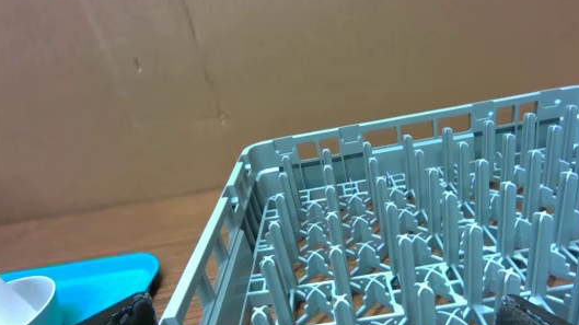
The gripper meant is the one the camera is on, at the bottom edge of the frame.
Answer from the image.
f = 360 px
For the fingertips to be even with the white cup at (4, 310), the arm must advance 177 mm.
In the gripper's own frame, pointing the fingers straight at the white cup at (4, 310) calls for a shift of 301 mm to the left and 175 mm down.
